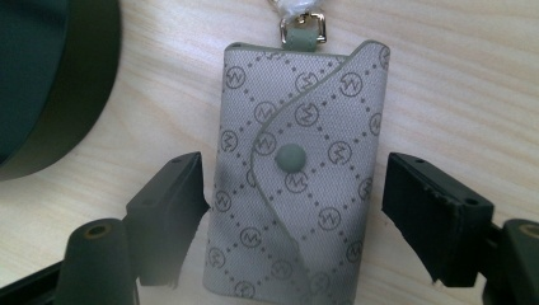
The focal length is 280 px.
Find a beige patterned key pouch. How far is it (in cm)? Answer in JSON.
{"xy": [301, 104], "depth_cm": 9.7}
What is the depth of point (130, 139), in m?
0.13
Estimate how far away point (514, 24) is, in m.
0.11
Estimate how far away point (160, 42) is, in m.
0.12
